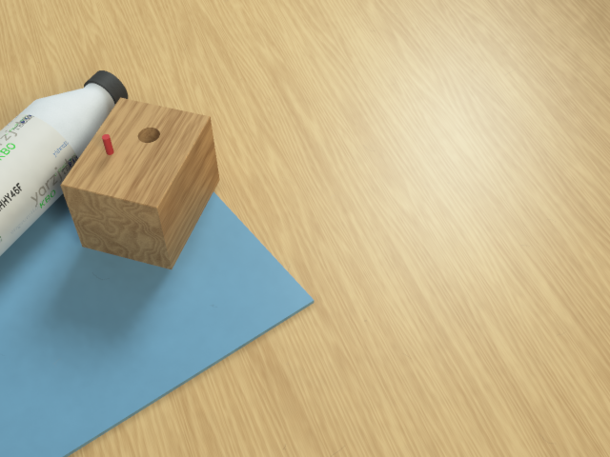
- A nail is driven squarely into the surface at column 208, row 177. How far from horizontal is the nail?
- 0 deg
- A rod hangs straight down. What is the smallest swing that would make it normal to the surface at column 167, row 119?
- 0 deg
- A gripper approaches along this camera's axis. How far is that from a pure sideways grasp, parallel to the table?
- 50 deg
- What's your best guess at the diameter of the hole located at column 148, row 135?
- 1.4 cm
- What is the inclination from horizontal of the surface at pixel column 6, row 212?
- 66 deg
